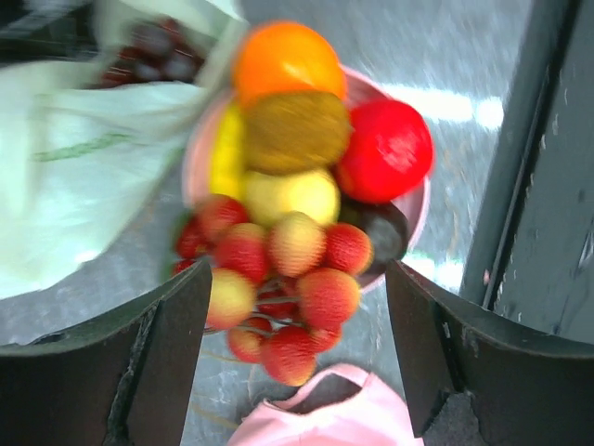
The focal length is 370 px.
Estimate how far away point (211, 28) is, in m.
0.292
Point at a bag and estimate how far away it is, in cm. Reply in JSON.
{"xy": [374, 418], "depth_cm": 32.7}
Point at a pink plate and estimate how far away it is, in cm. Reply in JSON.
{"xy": [413, 204], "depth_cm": 30.6}
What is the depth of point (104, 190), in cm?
28.3
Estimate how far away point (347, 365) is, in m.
0.347
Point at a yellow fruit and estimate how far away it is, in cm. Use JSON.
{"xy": [310, 192], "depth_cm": 25.2}
